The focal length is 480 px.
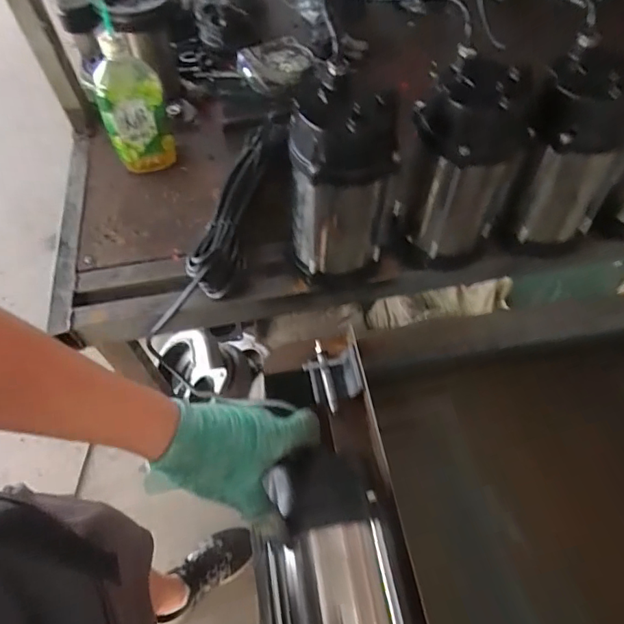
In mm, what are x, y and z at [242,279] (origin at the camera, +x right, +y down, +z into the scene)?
(-98, -46, 676)

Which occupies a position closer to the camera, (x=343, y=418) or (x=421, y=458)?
(x=343, y=418)

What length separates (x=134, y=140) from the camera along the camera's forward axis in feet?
2.571

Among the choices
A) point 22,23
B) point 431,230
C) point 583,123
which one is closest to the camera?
point 583,123

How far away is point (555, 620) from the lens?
69.6cm

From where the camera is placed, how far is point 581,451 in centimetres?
77.8

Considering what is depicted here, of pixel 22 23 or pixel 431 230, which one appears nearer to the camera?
pixel 431 230

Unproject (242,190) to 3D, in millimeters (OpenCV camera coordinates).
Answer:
(-107, -186, 732)

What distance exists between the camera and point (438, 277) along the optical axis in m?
0.738

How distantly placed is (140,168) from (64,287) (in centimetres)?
25.8

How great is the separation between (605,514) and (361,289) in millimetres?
502

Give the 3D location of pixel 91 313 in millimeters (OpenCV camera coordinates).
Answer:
(-315, 2, 687)

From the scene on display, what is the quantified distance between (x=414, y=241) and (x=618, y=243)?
30.9 cm

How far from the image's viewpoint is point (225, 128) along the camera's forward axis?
915 mm

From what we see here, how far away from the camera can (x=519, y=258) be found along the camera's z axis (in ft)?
2.373

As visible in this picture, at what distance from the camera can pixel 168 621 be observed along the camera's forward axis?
114.1cm

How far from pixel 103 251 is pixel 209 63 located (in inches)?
20.14

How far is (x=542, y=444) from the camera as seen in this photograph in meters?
0.796

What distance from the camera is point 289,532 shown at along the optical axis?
1.361ft

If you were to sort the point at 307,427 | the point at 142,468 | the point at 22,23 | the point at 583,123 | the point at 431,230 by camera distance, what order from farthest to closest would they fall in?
the point at 142,468
the point at 22,23
the point at 431,230
the point at 583,123
the point at 307,427

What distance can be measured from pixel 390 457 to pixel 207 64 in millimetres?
866

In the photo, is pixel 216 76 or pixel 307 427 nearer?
pixel 307 427

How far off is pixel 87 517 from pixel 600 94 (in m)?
0.732
